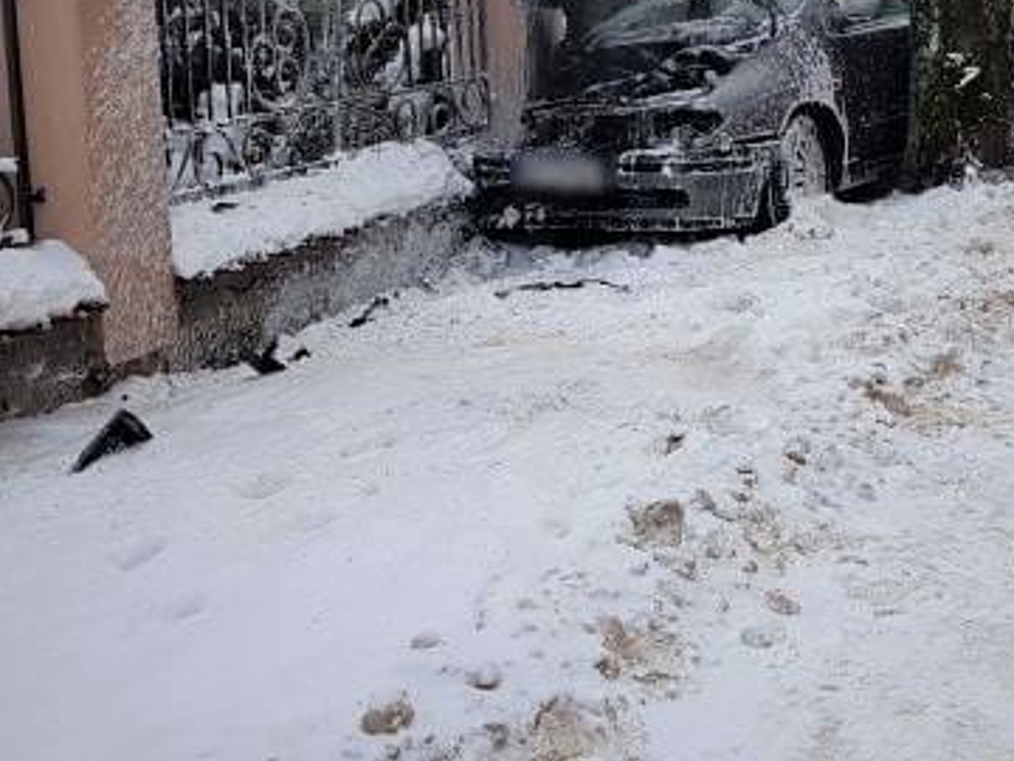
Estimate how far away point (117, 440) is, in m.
4.666
